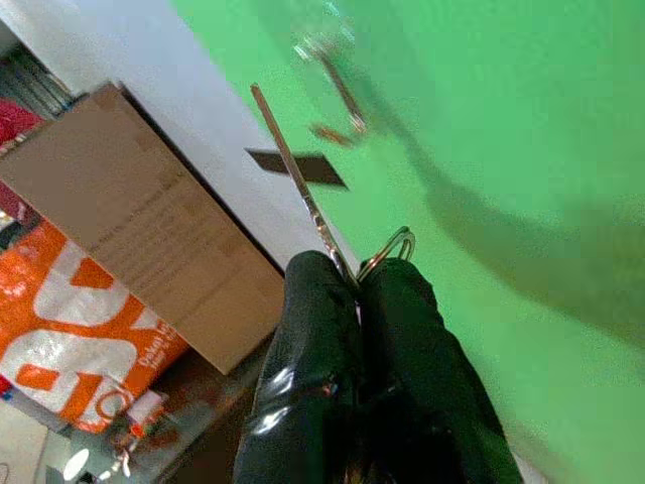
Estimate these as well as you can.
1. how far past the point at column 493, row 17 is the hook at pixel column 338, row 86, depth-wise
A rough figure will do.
2 in
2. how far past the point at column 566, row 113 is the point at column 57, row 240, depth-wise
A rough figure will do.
22 in
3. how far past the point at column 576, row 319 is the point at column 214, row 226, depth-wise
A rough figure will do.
18 in
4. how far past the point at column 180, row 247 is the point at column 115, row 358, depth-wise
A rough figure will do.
5 in
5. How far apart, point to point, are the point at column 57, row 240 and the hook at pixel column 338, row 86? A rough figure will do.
26 in
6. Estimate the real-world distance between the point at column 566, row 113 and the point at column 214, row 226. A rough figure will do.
20 in
